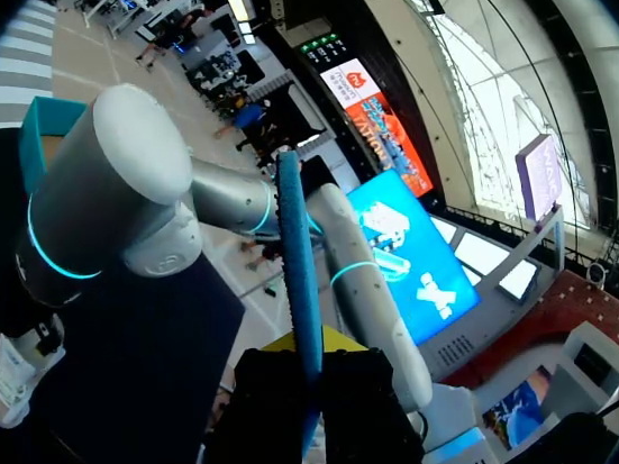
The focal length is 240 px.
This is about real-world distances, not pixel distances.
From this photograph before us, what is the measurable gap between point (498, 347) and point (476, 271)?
1.27 m

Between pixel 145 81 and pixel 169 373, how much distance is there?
14.207 ft

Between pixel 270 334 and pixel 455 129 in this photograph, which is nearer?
pixel 270 334

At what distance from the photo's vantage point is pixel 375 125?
22.638 feet

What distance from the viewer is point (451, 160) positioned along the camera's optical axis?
6.16 m

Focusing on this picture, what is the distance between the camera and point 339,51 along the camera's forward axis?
6246 mm

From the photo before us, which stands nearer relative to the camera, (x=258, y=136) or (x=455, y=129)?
(x=455, y=129)

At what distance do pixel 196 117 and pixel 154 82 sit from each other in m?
1.41

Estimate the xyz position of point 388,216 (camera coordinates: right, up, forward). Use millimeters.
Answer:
(486, 98, 1417)

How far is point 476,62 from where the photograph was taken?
3.62m

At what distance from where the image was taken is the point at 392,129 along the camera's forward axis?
690.3cm

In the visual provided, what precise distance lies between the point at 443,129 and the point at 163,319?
7.59m

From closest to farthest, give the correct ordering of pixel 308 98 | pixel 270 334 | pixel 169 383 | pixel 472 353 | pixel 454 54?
pixel 169 383 < pixel 472 353 < pixel 270 334 < pixel 454 54 < pixel 308 98

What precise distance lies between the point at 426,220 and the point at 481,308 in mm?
1844

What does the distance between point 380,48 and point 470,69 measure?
280.3 centimetres

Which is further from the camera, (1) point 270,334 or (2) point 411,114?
(2) point 411,114

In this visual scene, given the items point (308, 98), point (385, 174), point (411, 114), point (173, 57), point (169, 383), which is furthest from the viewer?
point (308, 98)

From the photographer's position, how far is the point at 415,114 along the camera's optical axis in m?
6.10

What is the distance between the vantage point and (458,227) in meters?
3.68

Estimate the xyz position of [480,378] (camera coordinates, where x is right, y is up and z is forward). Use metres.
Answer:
(1.618, -1.397, 1.503)

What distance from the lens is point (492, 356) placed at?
62.26 inches

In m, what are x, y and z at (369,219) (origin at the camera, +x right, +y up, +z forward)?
(0.370, 0.077, 1.447)

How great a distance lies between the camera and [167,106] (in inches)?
126.18
